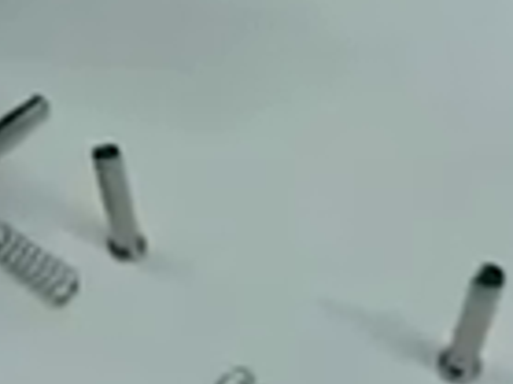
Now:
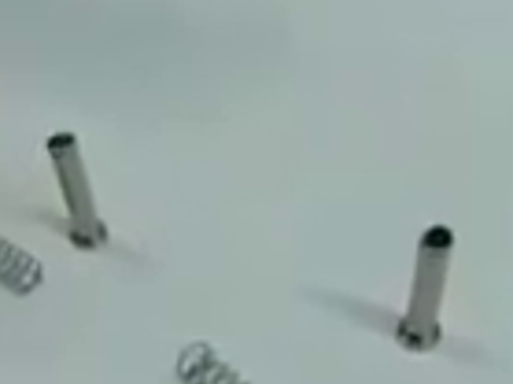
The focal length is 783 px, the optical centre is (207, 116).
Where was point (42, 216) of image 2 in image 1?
[81, 226]
